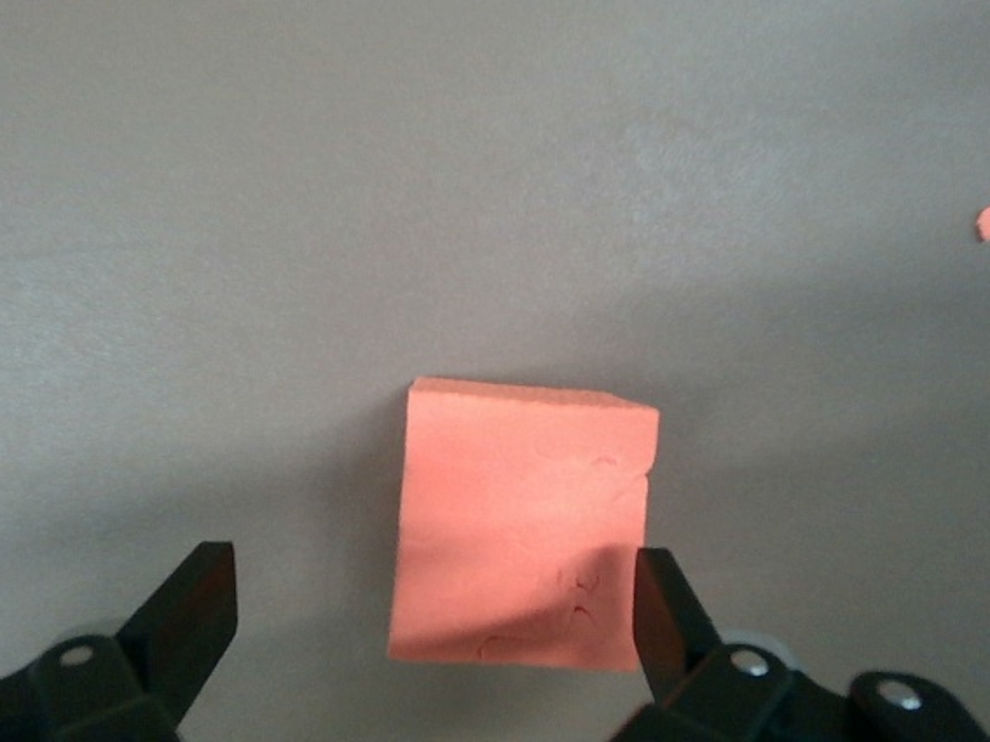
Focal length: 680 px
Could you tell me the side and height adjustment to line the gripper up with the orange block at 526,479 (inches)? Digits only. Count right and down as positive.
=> 0.8, -1.2
